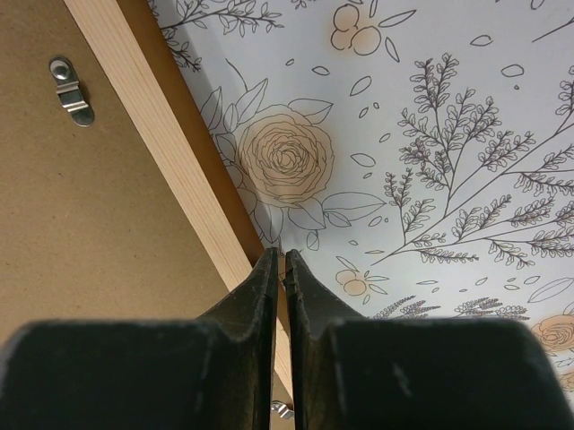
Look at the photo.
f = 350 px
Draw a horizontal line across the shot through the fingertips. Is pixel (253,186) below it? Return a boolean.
False
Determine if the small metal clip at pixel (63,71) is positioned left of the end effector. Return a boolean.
True
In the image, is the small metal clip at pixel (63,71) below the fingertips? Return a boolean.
False
